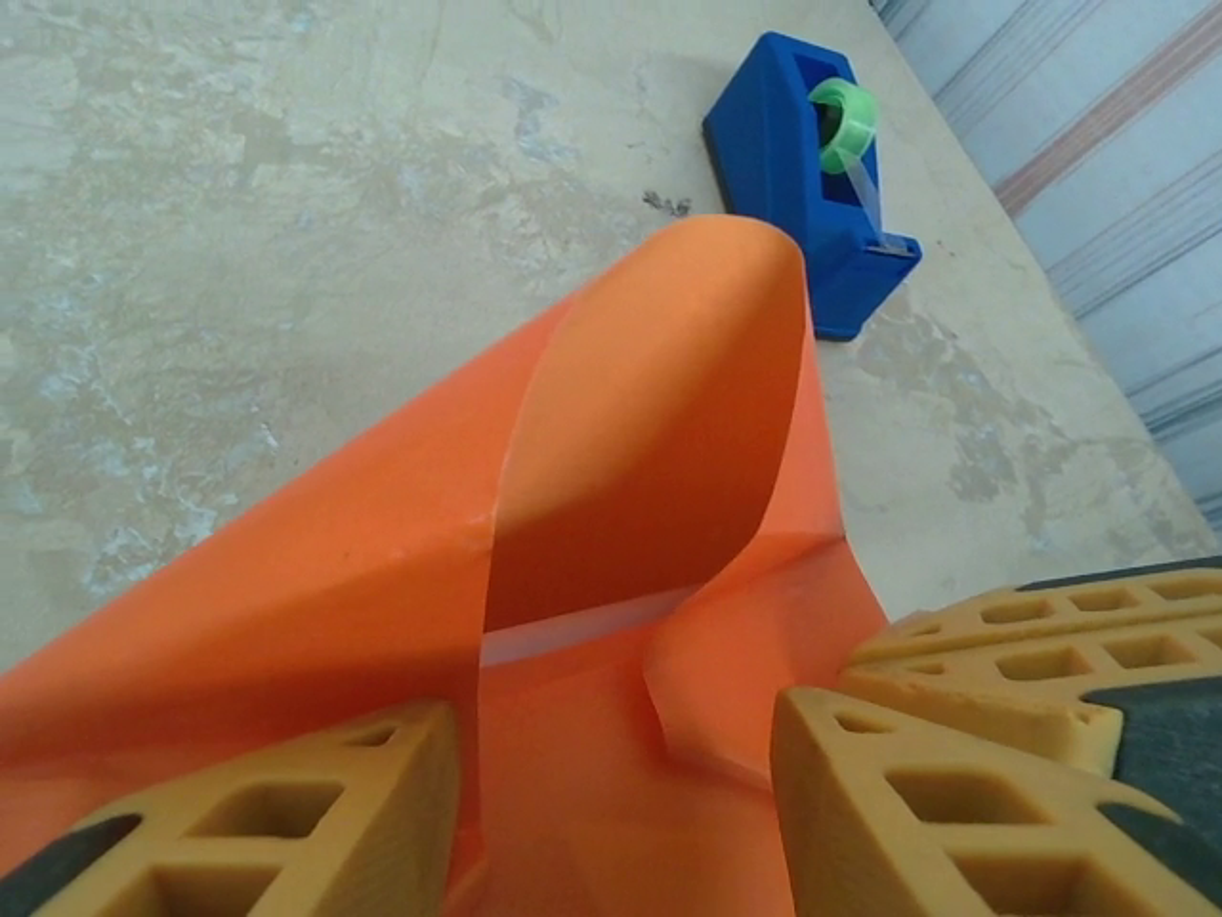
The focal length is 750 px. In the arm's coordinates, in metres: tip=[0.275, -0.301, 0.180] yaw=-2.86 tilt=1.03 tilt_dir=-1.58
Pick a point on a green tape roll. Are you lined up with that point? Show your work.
Green tape roll: at (837, 94)
Spot straight below the gripper: (372, 807)
Error right in the picture ≈ 0.165 m
Error up in the picture ≈ 0.328 m
Picture right, in the arm's axes = (cos(yaw), sin(yaw)) = (cos(-2.86), sin(-2.86)) = (-0.961, -0.278)
Picture up, in the arm's axes = (-sin(yaw), cos(yaw)) = (0.278, -0.961)
Move = error right × picture right + error up × picture up = 0.165 × (-0.961, -0.278) + 0.328 × (0.278, -0.961) = (-0.067, -0.361) m
Goal = tip + move = (0.275, -0.301) + (-0.067, -0.361) = (0.208, -0.662) m
Distance to move = √((-0.067)² + (-0.361)²) = 0.367 m
Lined up (within 0.02 m)? 0.367 ≥ 0.02, so no
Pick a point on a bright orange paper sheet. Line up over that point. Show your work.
Bright orange paper sheet: at (631, 449)
Spot straight below the gripper: (372, 807)
Error right in the picture ≈ -0.004 m
Error up in the picture ≈ 0.031 m
Picture right, in the arm's axes = (cos(yaw), sin(yaw)) = (cos(-2.86), sin(-2.86)) = (-0.961, -0.278)
Picture up, in the arm's axes = (-sin(yaw), cos(yaw)) = (0.278, -0.961)
Move = error right × picture right + error up × picture up = -0.004 × (-0.961, -0.278) + 0.031 × (0.278, -0.961) = (0.012, -0.029) m
Goal = tip + move = (0.275, -0.301) + (0.012, -0.029) = (0.287, -0.330) m
Distance to move = √(0.012² + (-0.029)²) = 0.031 m
Already lined up (within 0.02 m)? 0.031 ≥ 0.02, so no
